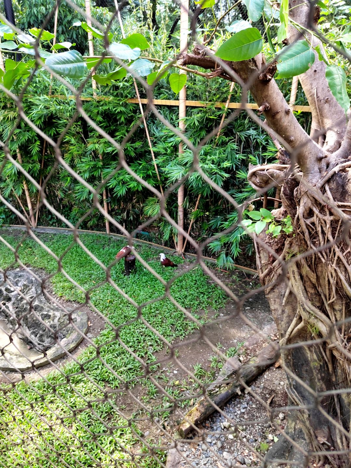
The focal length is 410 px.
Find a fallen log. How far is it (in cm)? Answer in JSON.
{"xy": [228, 388], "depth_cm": 334.2}
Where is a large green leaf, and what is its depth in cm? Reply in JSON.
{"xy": [241, 45], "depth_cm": 156.5}
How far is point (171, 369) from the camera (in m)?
3.841
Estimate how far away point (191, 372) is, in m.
3.821
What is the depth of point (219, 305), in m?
4.733
